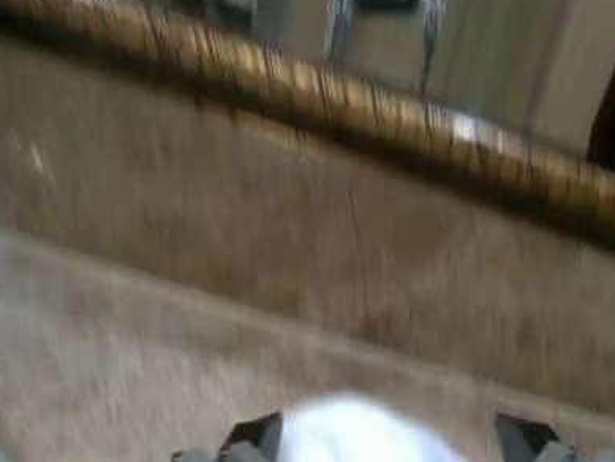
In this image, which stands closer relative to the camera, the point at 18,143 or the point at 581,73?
the point at 18,143

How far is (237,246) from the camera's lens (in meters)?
0.427

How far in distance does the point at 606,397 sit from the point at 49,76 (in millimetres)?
501

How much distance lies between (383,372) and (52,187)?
29.1 centimetres

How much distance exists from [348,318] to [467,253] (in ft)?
0.359

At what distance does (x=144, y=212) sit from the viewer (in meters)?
0.426

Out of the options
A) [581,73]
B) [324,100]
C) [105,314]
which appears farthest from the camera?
[581,73]

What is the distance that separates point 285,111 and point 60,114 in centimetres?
16.9

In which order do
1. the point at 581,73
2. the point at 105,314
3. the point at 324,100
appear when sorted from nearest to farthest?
the point at 324,100
the point at 105,314
the point at 581,73

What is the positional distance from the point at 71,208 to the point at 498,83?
2.025 meters

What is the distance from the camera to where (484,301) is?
41.7 cm

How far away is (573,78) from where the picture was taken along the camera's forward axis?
5.245ft

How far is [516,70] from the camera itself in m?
1.954

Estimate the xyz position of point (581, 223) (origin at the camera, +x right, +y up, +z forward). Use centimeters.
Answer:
(21.1, 0.5, 37.5)

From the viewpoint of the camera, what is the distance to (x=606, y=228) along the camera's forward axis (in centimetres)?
37.1

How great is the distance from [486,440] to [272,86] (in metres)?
0.274

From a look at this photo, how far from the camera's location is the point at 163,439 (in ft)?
1.162

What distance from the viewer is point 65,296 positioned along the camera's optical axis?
42.4cm

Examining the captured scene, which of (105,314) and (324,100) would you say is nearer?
(324,100)

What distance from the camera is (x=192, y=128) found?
0.394m

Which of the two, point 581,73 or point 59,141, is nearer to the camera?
point 59,141

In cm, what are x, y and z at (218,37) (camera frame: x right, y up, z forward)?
(-5.9, 9.9, 36.4)

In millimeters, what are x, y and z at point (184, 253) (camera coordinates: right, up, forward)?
(-100, -14, 437)
